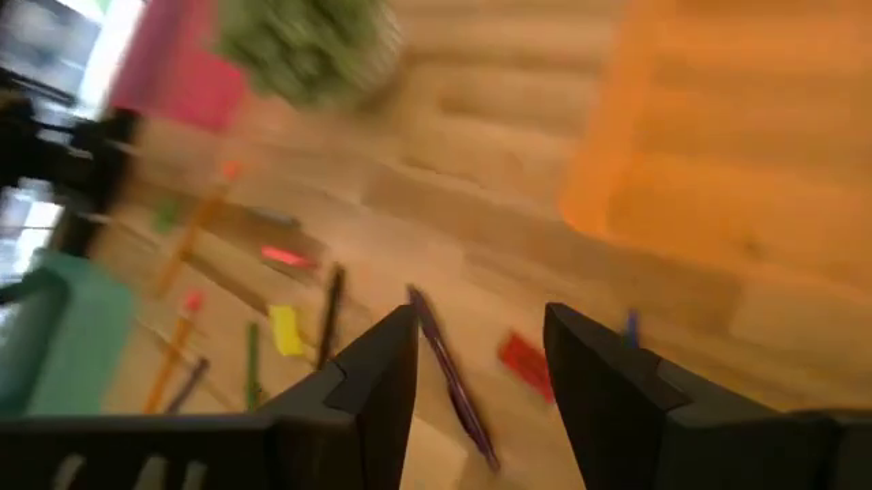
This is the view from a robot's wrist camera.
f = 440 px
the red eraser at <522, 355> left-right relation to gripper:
Right.
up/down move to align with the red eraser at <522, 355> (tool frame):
Down by 4.5 in.
